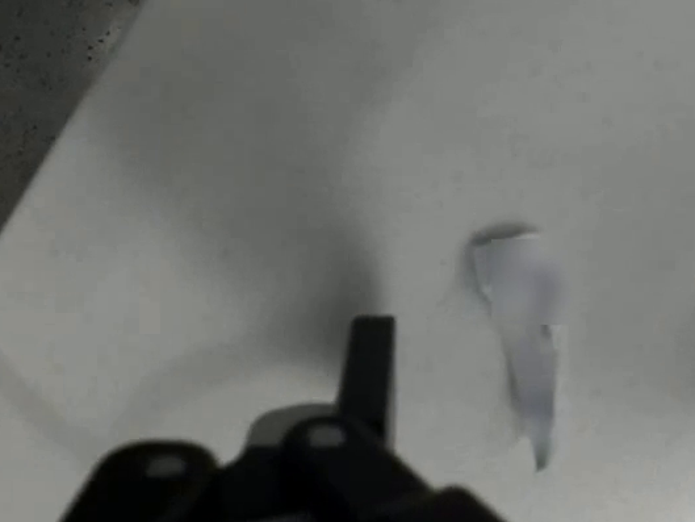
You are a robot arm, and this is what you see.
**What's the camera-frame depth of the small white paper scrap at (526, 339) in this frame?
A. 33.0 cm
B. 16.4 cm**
B

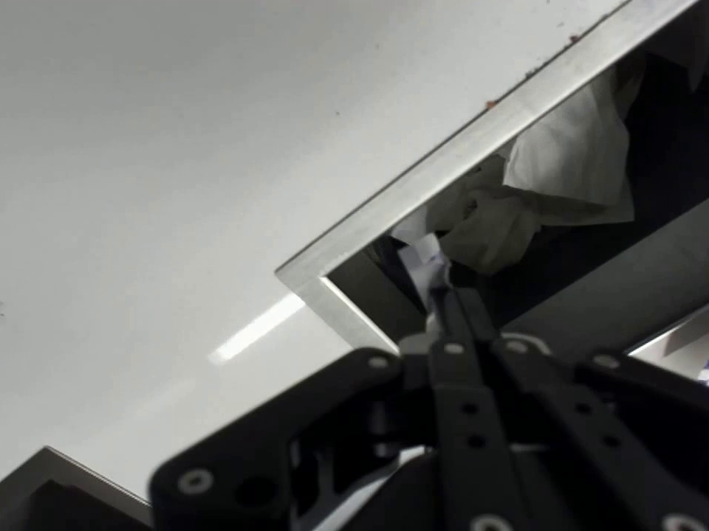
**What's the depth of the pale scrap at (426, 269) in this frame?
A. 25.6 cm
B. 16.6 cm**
B

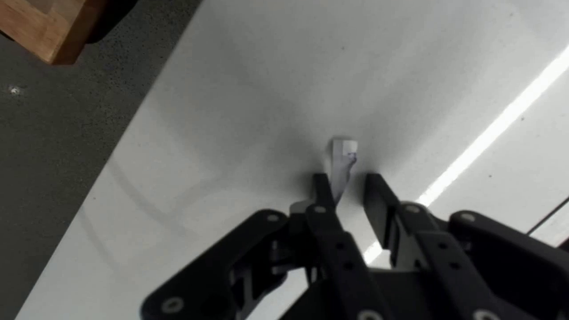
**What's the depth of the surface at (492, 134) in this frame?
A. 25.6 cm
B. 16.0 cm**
B

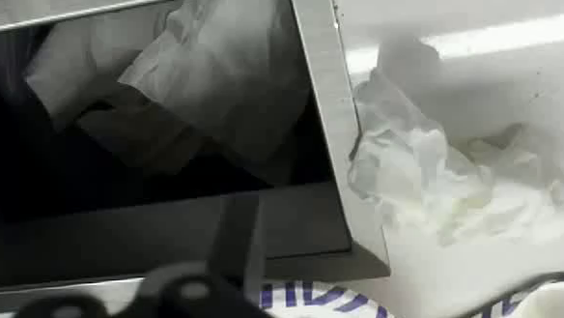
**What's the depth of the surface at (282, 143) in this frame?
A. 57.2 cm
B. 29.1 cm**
A

